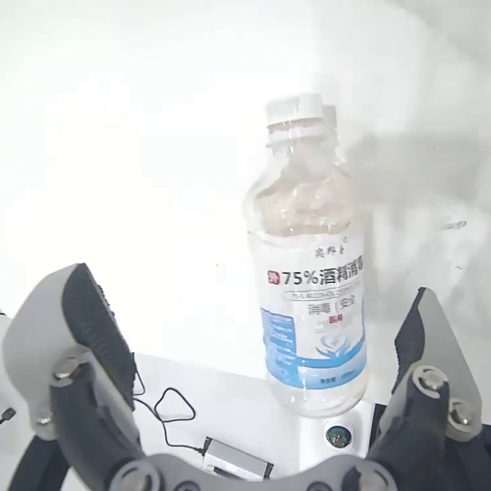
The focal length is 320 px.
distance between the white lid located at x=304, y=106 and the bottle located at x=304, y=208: 5cm.
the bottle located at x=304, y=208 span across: 6cm.
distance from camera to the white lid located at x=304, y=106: 15cm.
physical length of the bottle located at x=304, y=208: 17cm.
